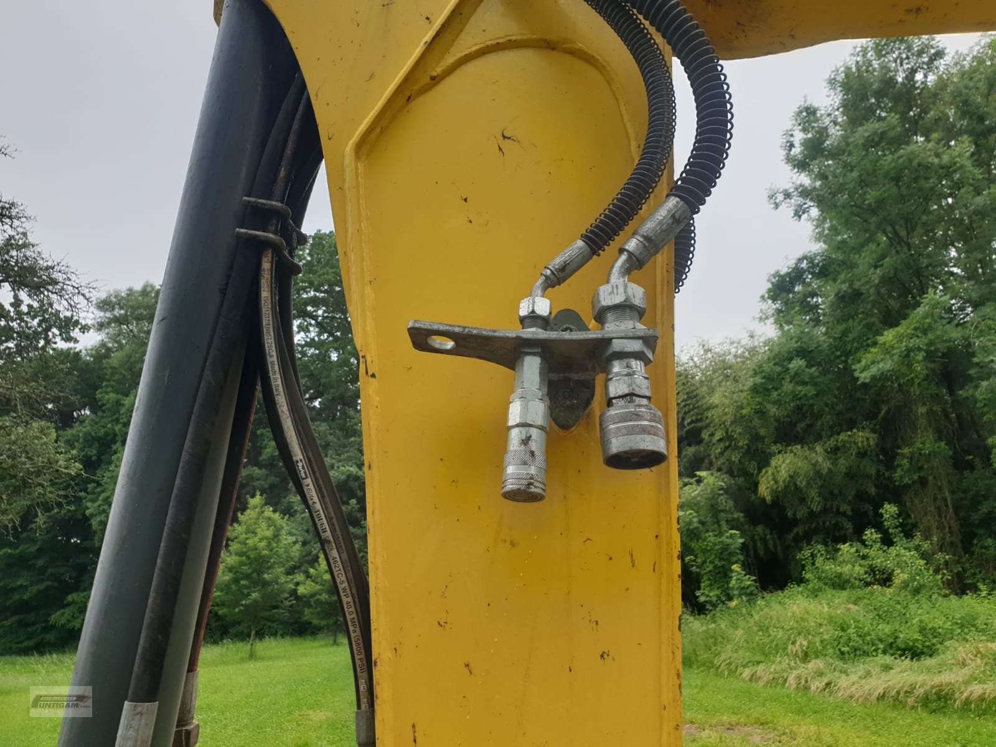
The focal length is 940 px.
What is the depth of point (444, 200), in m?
0.791
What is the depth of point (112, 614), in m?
0.849
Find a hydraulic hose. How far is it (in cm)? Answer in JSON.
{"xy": [198, 446], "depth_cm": 86.9}
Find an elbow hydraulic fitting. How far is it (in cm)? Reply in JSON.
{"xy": [529, 413], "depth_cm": 66.4}
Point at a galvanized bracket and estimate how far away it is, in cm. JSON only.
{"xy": [558, 351], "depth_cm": 69.4}
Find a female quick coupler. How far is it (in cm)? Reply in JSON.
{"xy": [627, 385], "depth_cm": 66.5}
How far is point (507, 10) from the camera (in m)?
0.819
